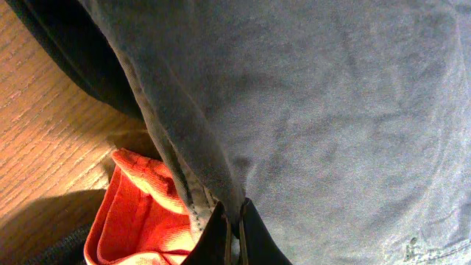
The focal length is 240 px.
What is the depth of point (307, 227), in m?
0.122
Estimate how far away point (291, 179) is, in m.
0.115
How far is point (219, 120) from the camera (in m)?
0.104
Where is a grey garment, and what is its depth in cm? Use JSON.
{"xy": [307, 92], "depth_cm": 10.9}
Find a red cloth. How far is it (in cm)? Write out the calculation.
Position in the image: (140, 235)
Edge pixels: (101, 205), (189, 231)
Size in the image = sqrt((189 - 101)^2 + (231 - 205)^2) = 92 px
Real size: about 4.2 cm
Distance = focal length * real size / size in the image = 240 * 4.2 / 92 = 11.0 cm
